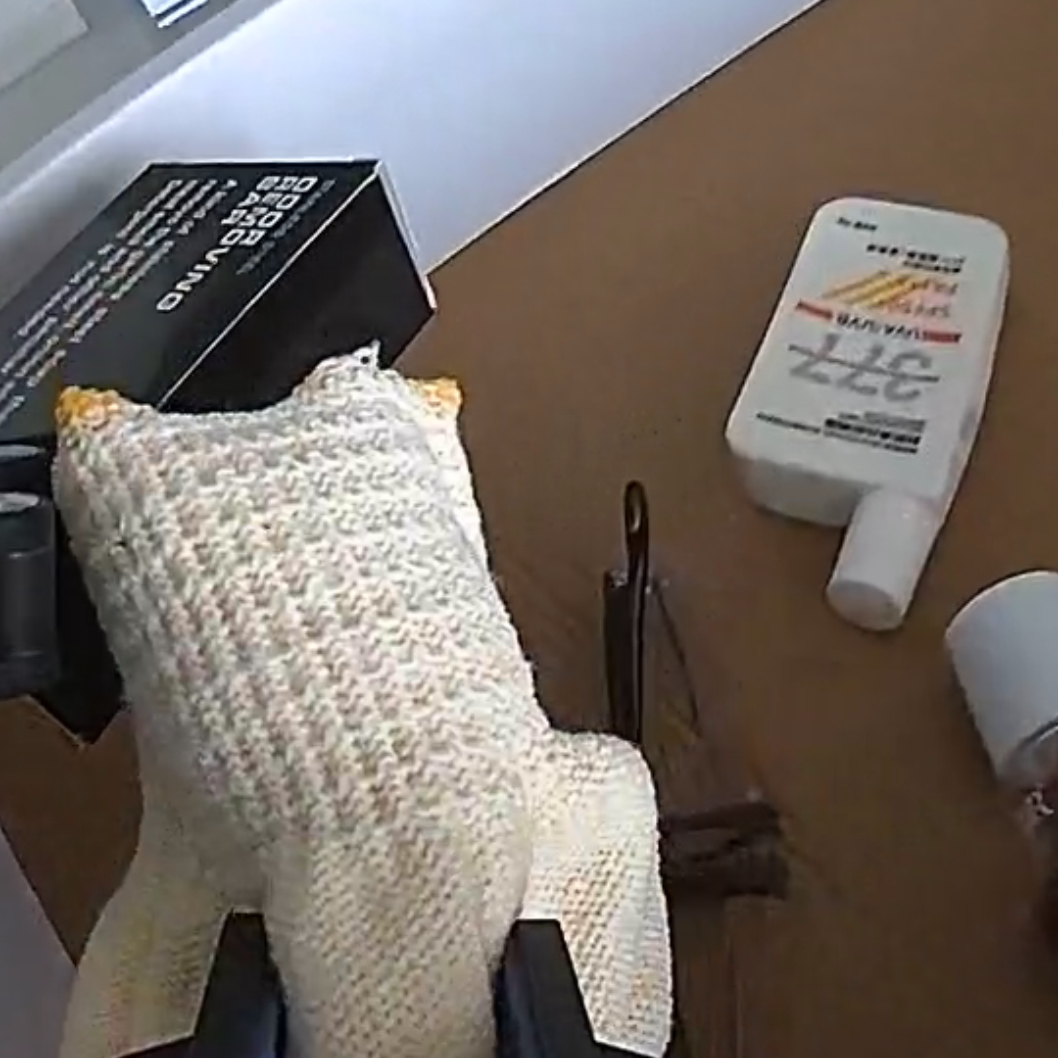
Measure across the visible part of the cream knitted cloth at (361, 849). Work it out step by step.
Real size ≈ 5.7 cm
Edges: (138, 849), (658, 851)
Size in the image = √((658 − 138)² + (851 − 849)²) = 520 px
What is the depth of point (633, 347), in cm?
27.9
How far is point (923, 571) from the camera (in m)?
0.221
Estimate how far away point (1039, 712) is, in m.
0.174
